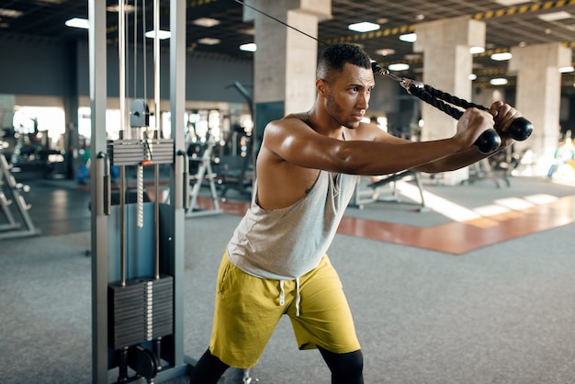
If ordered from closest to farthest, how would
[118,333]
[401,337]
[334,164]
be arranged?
[334,164]
[118,333]
[401,337]

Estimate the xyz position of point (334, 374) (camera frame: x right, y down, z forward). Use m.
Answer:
(0.15, 0.58, 1.78)

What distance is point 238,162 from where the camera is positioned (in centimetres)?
1302

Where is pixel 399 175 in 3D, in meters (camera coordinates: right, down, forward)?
(1.40, -0.21, 7.00)

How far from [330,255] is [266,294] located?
11.1ft

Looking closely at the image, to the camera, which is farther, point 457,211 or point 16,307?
point 457,211

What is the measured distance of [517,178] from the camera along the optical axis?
14492 mm

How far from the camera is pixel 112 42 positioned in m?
13.3

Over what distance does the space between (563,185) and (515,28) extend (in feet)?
12.7

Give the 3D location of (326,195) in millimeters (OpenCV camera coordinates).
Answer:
(117, 10, 1675)

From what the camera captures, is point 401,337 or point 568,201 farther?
point 568,201

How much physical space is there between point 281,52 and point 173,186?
7.28 meters

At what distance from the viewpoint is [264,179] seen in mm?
1688

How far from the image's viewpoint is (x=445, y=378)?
2.56m

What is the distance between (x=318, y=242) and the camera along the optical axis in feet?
5.65

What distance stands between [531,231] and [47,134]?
37.2 feet

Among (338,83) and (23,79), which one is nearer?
(338,83)

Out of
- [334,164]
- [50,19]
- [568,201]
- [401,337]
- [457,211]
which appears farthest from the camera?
[50,19]

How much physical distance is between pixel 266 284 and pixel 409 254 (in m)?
3.66

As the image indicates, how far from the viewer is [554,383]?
8.20 feet

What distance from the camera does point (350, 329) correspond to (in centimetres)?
180

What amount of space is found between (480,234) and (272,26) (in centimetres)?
523

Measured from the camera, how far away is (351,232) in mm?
6270
